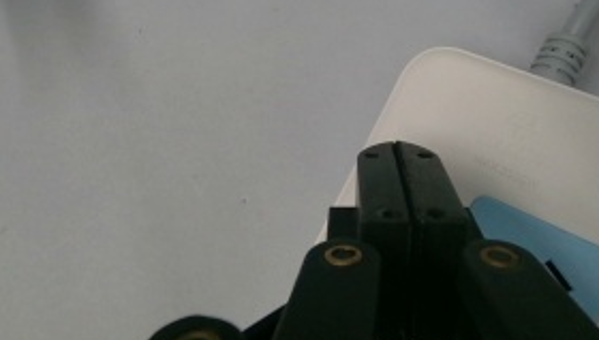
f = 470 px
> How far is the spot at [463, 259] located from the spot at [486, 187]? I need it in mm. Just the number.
48
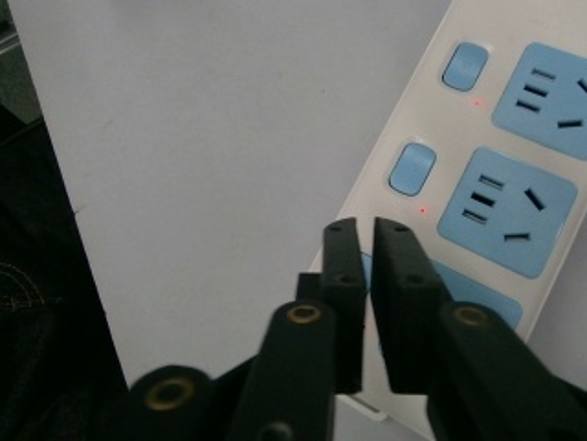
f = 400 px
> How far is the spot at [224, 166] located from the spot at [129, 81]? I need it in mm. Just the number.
73
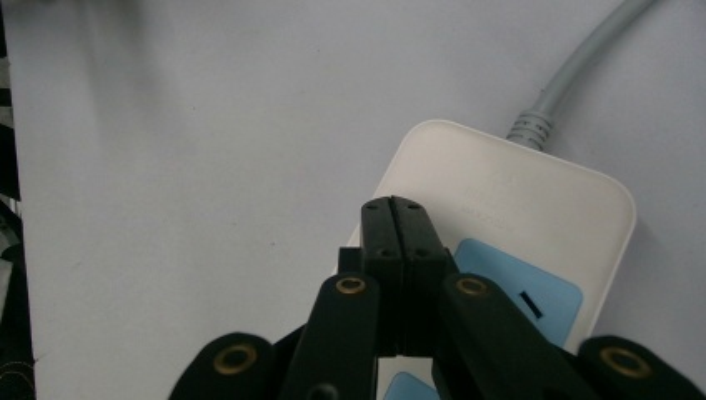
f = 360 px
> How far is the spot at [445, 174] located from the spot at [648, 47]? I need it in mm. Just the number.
98
